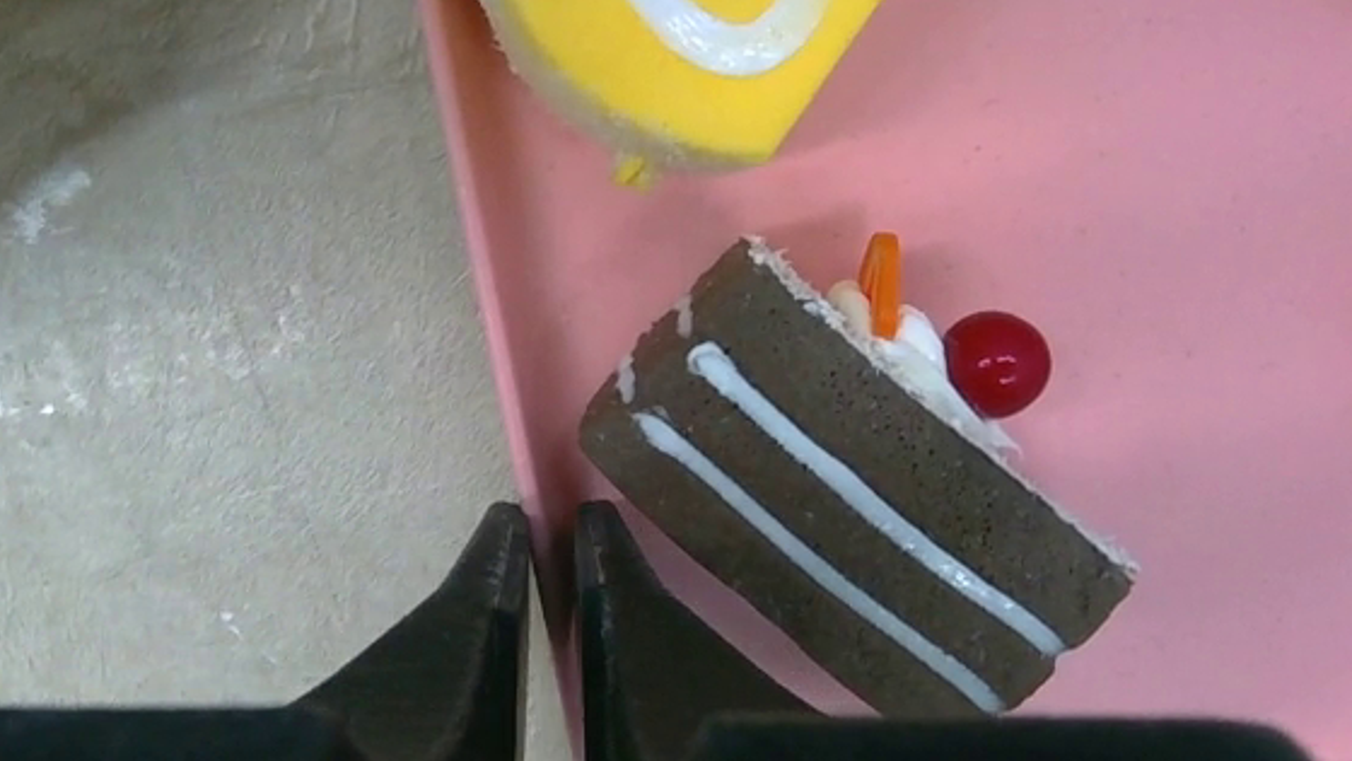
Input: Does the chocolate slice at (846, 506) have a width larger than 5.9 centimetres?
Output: no
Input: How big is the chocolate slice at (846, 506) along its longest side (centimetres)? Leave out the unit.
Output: 6.4
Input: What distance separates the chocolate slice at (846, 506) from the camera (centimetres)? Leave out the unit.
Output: 12.4
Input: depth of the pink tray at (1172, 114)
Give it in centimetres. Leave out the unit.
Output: 14.0
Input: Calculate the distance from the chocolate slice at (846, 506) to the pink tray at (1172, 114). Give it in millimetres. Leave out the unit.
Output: 73
